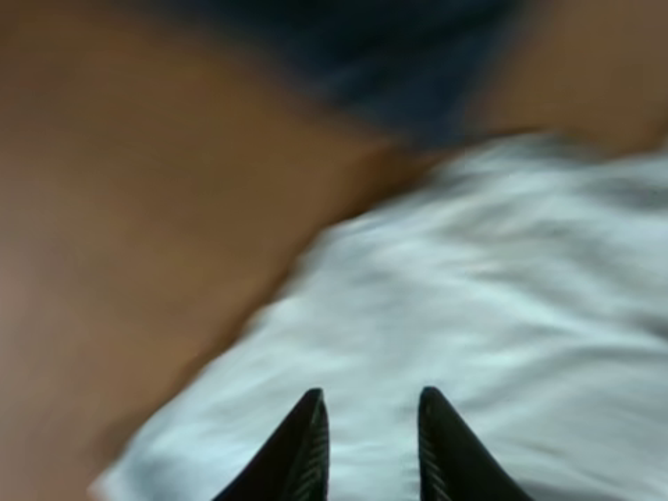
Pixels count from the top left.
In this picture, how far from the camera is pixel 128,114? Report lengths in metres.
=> The range from the camera to pixel 128,114 is 0.227 metres.
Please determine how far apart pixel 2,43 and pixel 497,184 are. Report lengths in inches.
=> Going straight from pixel 2,43 to pixel 497,184 covers 10.0 inches.
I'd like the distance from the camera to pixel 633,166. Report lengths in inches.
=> The estimated depth of pixel 633,166 from the camera is 10.8 inches.
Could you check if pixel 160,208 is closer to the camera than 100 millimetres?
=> no
